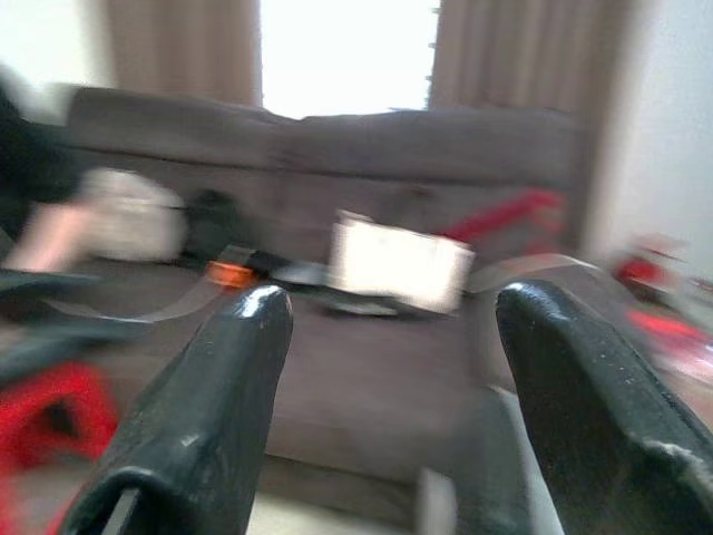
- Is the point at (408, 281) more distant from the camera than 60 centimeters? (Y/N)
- Y
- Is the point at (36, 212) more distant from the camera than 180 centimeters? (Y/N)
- N
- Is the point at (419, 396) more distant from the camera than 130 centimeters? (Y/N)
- N
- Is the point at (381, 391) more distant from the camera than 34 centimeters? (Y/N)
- Y
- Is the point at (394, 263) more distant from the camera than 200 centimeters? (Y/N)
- N
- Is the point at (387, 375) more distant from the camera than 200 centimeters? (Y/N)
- N
